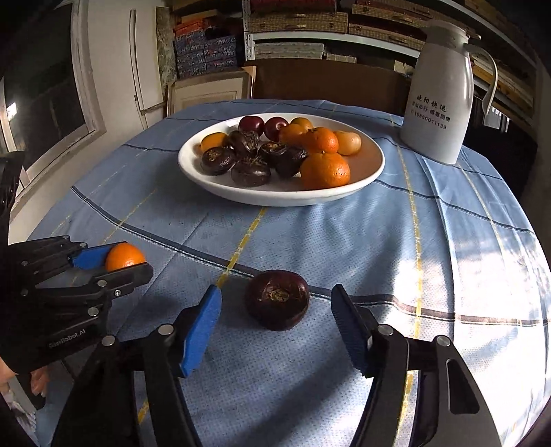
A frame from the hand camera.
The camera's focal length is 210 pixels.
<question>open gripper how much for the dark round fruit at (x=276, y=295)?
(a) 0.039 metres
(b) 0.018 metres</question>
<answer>(a)</answer>
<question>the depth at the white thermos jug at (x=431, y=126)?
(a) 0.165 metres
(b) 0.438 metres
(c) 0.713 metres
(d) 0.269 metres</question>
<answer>(d)</answer>
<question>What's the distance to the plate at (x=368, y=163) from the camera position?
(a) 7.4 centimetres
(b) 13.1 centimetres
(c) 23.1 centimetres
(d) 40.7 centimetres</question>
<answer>(c)</answer>
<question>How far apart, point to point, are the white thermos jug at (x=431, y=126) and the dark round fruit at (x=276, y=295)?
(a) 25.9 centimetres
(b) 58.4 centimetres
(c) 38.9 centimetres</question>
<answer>(c)</answer>
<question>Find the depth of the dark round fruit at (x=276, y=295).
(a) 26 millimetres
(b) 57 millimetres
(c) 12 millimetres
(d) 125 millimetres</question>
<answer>(d)</answer>
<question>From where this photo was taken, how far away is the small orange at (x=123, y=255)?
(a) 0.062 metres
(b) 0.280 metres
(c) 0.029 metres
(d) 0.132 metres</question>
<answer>(d)</answer>
